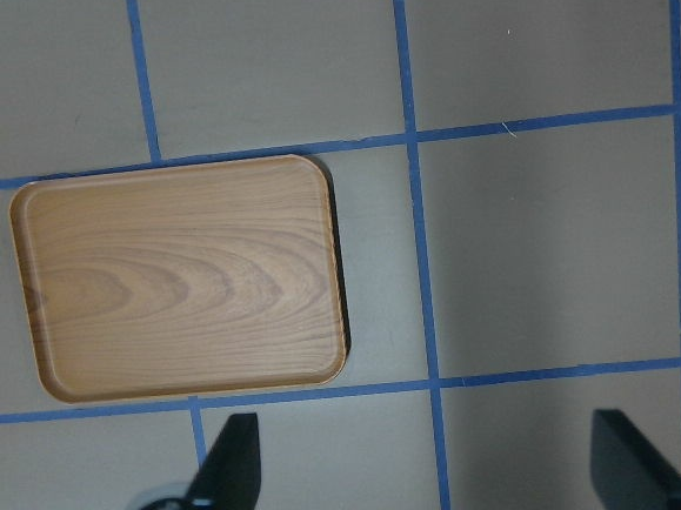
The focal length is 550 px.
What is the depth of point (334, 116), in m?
0.507
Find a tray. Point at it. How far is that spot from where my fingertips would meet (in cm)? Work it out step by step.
Where the fingertips would meet: pixel (421, 425), depth ≈ 16.0 cm
Tray: pixel (175, 281), depth ≈ 53.2 cm
Forward = object depth - fingertip depth = 53.2 - 16.0 = 37.2 cm
Right of the fingertips ≈ -21.1 cm
Down from the fingertips ≈ -0.7 cm
Total distance = sqrt(forward^2 + right^2 + down^2) = sqrt(37.2^2 + (-21.1)^2 + (-0.7)^2) = 42.8 cm
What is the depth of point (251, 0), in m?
0.497
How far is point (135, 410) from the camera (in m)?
0.552
